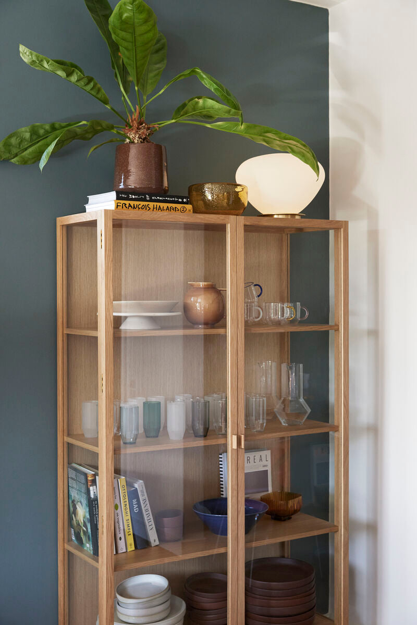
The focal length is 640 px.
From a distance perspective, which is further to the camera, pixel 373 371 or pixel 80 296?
pixel 373 371

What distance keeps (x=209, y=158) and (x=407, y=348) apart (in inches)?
41.7

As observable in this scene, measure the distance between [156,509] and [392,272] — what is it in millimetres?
1252

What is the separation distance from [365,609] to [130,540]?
116cm

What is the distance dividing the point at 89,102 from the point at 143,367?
972 mm

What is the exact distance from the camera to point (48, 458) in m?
2.19

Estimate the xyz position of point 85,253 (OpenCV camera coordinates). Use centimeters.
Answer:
(-40, -19, 205)

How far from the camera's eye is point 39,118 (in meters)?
2.17

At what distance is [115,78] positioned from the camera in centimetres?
223

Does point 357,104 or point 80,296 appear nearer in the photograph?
point 80,296

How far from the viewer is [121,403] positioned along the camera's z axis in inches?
77.2

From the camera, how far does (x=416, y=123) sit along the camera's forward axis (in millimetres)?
2338

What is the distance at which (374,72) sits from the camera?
100.0 inches

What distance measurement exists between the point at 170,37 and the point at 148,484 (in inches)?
64.2

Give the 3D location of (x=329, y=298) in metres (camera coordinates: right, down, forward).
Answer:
(0.45, -0.05, 2.38)

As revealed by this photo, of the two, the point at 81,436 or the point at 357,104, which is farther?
the point at 357,104

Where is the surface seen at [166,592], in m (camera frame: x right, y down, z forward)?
(-0.14, 0.91, 2.07)

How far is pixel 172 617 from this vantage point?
81.0 inches

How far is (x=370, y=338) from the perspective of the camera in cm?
257

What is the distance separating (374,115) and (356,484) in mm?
1501

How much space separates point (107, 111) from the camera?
2297 mm
